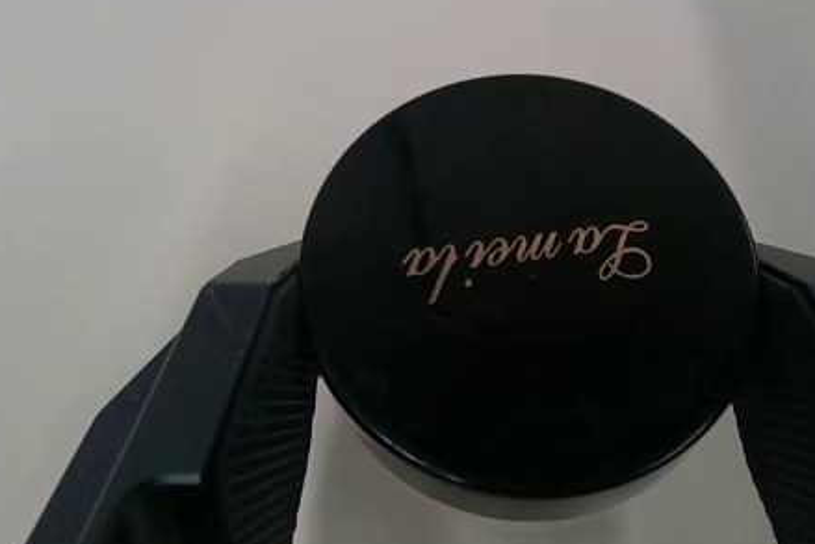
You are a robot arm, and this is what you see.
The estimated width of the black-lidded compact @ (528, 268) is 48 mm.
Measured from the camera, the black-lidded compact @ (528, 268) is 76 mm away.
